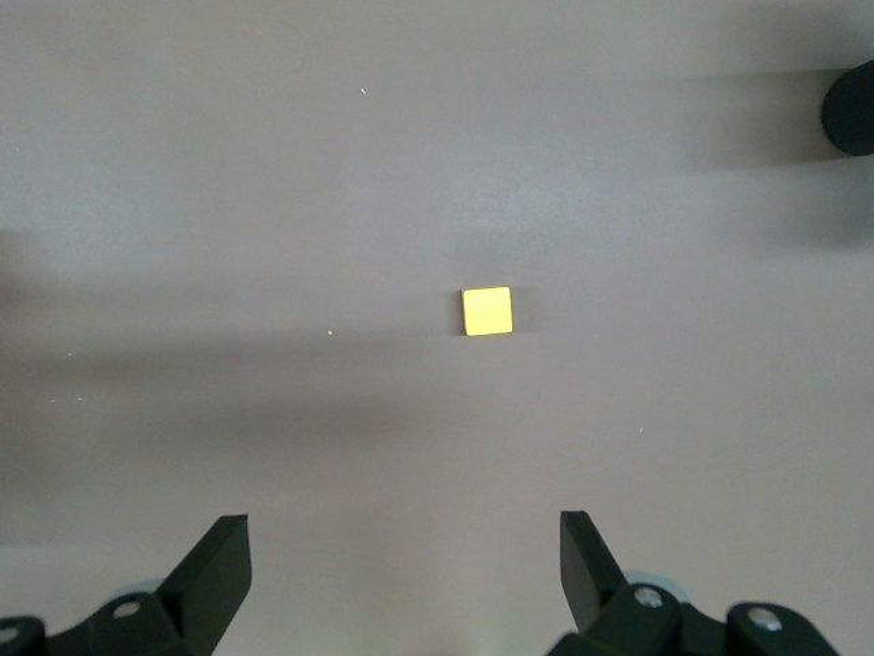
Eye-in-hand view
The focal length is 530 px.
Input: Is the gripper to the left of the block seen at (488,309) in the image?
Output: yes
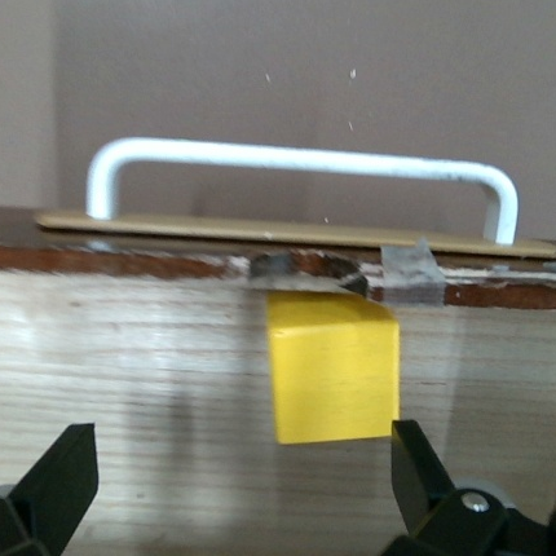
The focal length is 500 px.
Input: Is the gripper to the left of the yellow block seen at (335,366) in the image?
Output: yes
